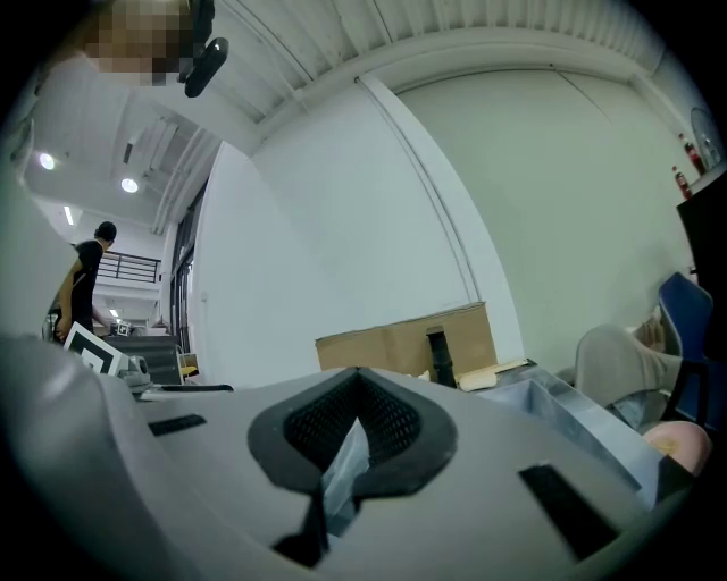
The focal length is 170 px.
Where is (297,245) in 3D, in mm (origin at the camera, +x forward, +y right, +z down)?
(797, -319, -205)

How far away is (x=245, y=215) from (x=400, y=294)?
4.089 feet

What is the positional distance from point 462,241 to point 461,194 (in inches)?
6.67

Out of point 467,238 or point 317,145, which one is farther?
point 317,145

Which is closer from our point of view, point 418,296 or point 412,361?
point 412,361

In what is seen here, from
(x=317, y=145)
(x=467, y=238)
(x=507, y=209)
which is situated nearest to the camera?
(x=467, y=238)

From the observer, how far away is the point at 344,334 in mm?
606

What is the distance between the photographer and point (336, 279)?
2.231 feet

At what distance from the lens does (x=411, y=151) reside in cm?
59.5

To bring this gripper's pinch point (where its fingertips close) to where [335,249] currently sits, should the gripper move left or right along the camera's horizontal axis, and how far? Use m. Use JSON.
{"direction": "left", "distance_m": 0.104}

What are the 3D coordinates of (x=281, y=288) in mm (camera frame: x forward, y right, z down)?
(810, -405, 7)

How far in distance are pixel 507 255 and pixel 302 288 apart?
35.25 inches

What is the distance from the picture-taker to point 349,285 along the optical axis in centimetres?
65.3

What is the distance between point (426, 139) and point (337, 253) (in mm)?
614

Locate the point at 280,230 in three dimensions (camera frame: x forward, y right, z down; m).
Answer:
(0.867, -0.453, -0.312)

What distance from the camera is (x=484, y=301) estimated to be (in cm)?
43.3

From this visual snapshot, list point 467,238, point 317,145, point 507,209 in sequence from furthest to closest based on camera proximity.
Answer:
point 317,145 > point 507,209 > point 467,238

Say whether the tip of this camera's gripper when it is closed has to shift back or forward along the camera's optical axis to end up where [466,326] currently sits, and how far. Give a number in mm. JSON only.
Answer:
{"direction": "forward", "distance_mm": 334}

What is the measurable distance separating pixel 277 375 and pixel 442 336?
2.652ft

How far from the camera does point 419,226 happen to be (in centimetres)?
56.8

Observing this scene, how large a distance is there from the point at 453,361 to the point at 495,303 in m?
0.208

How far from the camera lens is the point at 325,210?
0.748 meters

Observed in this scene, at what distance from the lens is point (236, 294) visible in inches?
39.35

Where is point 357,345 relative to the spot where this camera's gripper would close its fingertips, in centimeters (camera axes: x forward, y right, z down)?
(47.3, -1.0, 15.0)

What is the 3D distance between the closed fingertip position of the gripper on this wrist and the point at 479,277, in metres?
0.497

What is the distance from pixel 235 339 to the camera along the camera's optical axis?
966mm
